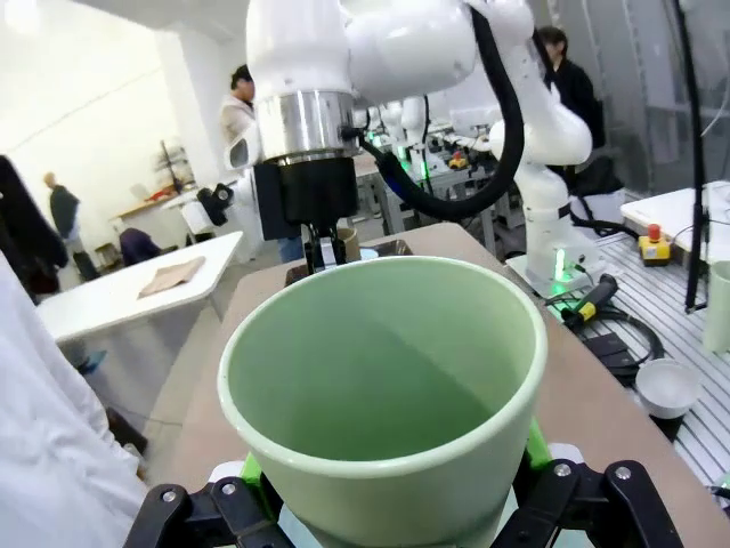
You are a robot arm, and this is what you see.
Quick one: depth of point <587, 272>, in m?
Approximately 0.91 m

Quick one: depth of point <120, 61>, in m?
Approximately 4.31 m

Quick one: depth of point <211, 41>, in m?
Approximately 4.22 m

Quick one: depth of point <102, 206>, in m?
Approximately 5.02 m

